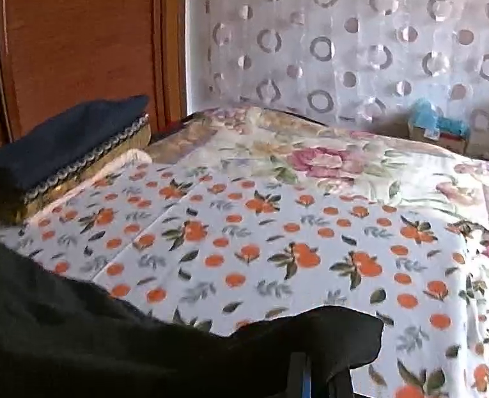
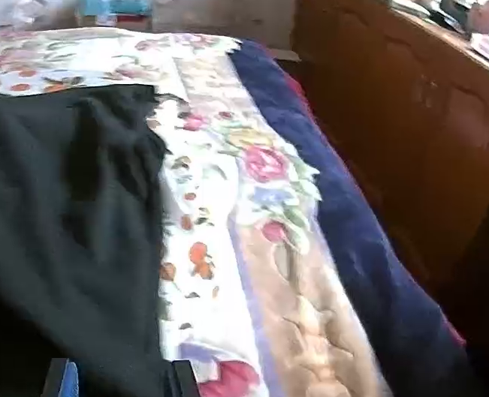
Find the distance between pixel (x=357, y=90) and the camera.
1.68m
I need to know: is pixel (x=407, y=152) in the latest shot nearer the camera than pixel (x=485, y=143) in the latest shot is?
No
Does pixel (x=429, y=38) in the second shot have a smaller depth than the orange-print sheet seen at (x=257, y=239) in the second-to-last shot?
No
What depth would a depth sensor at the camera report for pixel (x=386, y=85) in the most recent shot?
1.51m
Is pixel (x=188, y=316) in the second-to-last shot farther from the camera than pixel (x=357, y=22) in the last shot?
No
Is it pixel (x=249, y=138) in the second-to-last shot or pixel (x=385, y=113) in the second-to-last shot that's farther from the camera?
Pixel (x=385, y=113) in the second-to-last shot
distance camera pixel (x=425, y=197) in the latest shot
1.36m
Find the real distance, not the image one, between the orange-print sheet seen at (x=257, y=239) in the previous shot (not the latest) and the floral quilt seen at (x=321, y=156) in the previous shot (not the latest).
0.95m
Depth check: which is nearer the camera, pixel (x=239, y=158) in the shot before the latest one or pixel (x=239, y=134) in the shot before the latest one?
Pixel (x=239, y=158) in the shot before the latest one
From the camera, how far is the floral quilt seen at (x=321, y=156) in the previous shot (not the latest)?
1.27m
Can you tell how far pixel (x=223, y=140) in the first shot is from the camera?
1.39m
